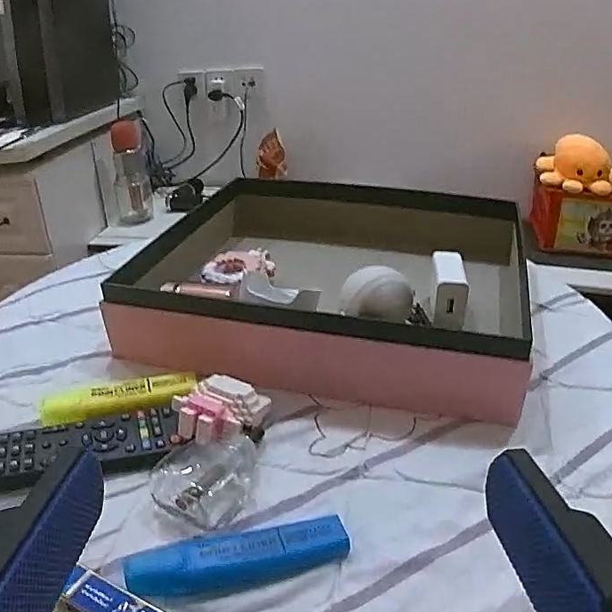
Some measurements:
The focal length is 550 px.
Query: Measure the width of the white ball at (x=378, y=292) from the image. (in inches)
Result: Around 1.7 in across.
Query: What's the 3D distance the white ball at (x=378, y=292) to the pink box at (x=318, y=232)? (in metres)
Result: Roughly 0.223 m in a straight line.
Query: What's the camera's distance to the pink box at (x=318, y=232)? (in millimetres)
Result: Somewhere near 529 mm.
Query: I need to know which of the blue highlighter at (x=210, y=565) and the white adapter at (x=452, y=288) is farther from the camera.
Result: The white adapter is further away.
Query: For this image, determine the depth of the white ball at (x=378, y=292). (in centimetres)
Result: The depth is 31.6 cm.
